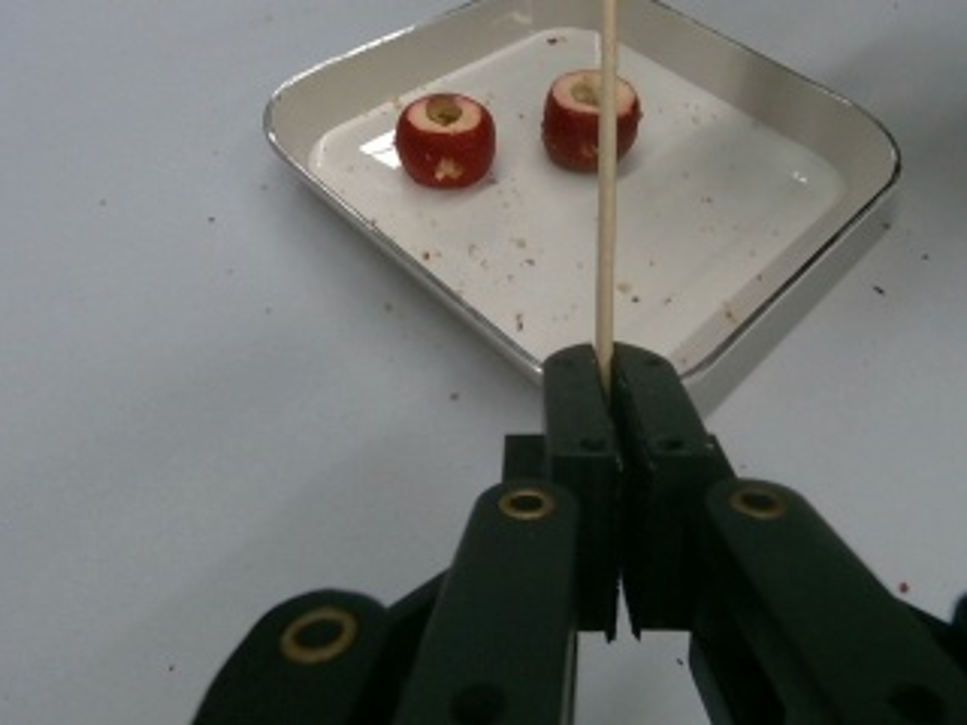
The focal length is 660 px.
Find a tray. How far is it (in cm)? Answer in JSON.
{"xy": [760, 167], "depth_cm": 21.3}
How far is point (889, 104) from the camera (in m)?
0.247
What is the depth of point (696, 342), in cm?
16.9
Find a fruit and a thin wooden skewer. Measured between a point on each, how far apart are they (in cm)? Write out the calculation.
Fruit: at (445, 131), depth ≈ 18.2 cm
Thin wooden skewer: at (605, 357), depth ≈ 9.6 cm
Difference across the image ≈ 7.3 cm
Depth difference = 18.2 − 9.6 = 8.6 cm
Straight-line distance = √(difference across the image² + depth difference²) = √(7.3² + 8.6²) = 11.3 cm
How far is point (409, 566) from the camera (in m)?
0.134
